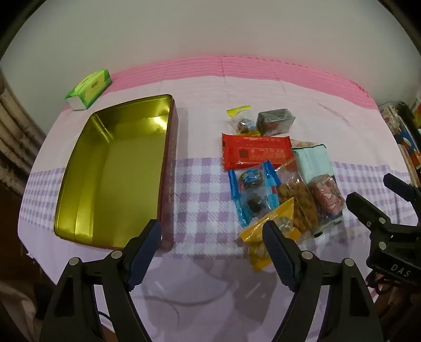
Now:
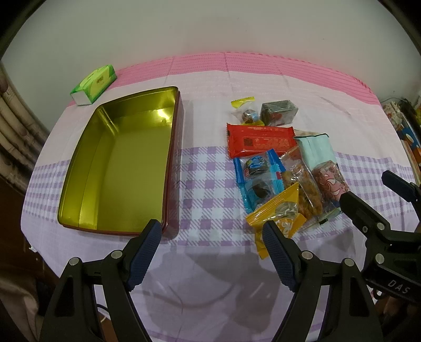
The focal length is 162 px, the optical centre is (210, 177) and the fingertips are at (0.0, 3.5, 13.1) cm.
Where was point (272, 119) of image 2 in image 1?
[269, 128]
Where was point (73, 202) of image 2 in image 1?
[69, 212]
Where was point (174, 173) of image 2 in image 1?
[168, 186]
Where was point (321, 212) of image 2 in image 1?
[316, 225]
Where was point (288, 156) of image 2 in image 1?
[284, 168]
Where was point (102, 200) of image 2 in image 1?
[98, 210]
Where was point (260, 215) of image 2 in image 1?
[254, 230]
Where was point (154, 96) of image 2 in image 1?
[148, 104]
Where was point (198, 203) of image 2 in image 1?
[192, 217]
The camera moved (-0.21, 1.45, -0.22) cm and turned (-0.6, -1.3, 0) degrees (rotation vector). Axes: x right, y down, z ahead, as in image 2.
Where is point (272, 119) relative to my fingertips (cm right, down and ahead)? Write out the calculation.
In image 1: (269, 128)
Lens distortion: too large to triangulate
Depth ≈ 23.1 cm
Right of the camera ≈ 9.8 cm
Down from the camera ≈ -9.2 cm
Offset = (right, down, depth) - fingertips = (9.8, -9.2, 23.1) - (0.0, 3.5, 13.1) = (9.8, -12.7, 10.0) cm
Between the fingers? no
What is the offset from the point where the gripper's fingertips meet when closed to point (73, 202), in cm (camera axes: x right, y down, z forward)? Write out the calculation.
In image 1: (69, 212)
Lens distortion: too large to triangulate
Depth ≈ 18.2 cm
Right of the camera ≈ -21.3 cm
Down from the camera ≈ 3.8 cm
Offset = (right, down, depth) - fingertips = (-21.3, 3.8, 18.2) - (0.0, 3.5, 13.1) = (-21.3, 0.3, 5.1) cm
Between the fingers? no
